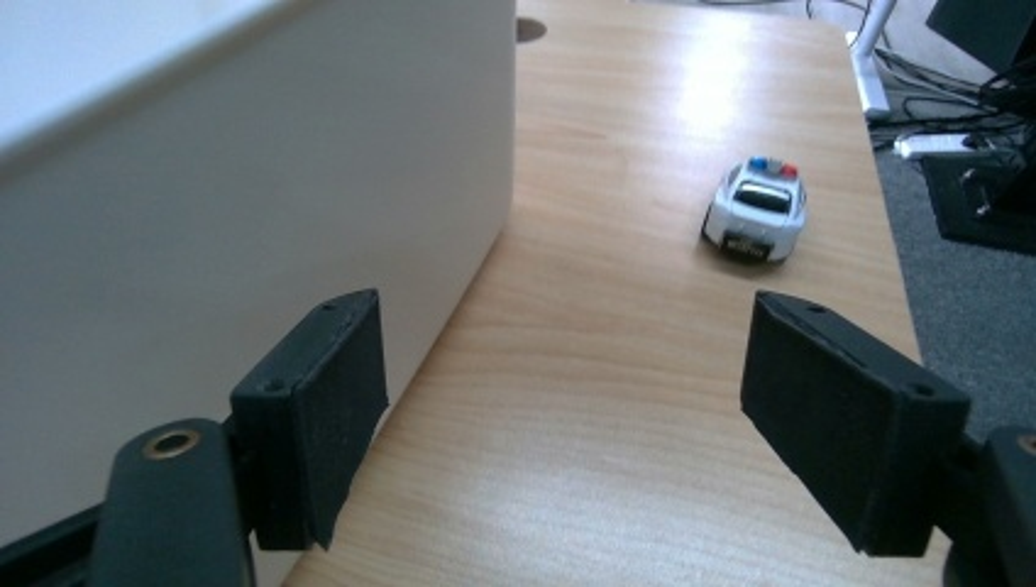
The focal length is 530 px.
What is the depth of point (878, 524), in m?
0.070
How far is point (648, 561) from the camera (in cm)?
16.5
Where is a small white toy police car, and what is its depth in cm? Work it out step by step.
Location: (753, 223)
Endpoints: (740, 254), (779, 159)
Size in pixels = √((779 - 740)² + (254 - 159)²) = 103 px
Actual size ≈ 4.5 cm
Depth = focal length · actual size / size in pixels = 530 · 4.5 / 103 = 23.2 cm
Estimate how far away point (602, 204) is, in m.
0.279
